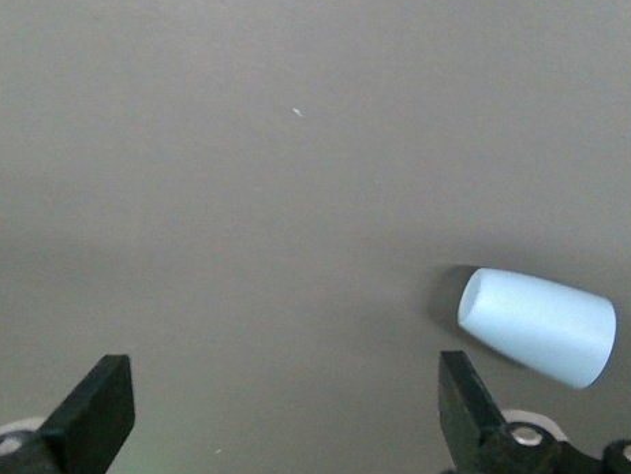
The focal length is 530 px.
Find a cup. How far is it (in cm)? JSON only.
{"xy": [538, 327], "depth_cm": 40.6}
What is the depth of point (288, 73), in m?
0.45
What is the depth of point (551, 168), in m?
0.45
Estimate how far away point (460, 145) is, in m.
0.45
